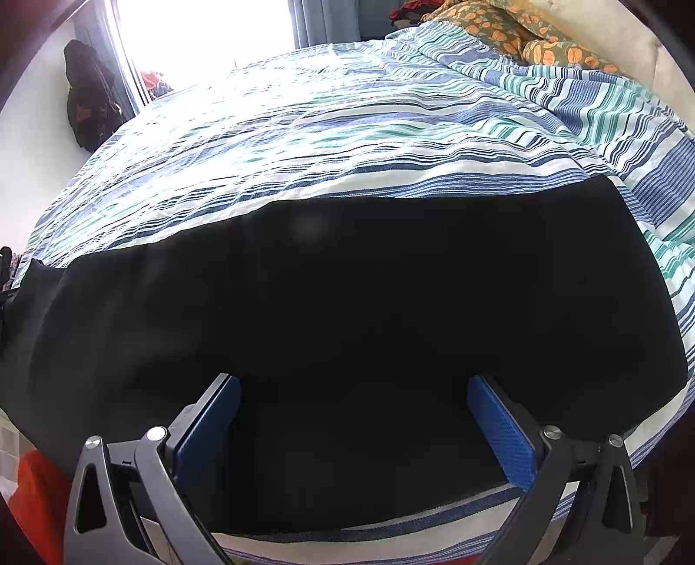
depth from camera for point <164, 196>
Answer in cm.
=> 21.3cm
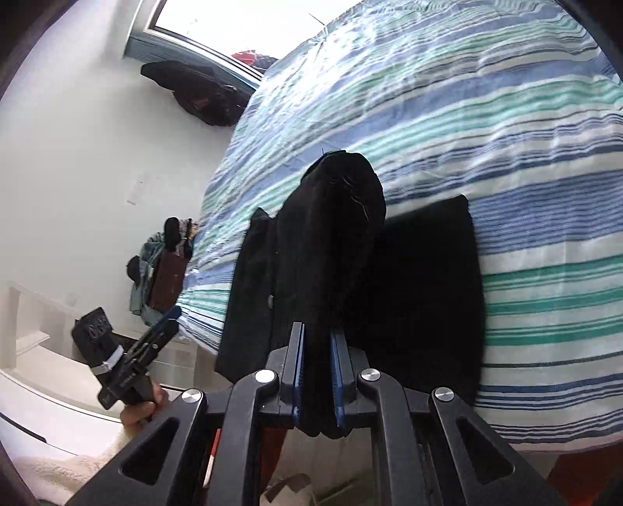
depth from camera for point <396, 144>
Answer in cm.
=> 25.0cm
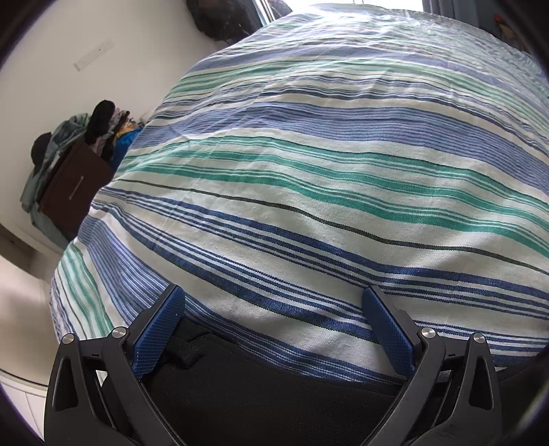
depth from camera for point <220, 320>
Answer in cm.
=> 11.3cm
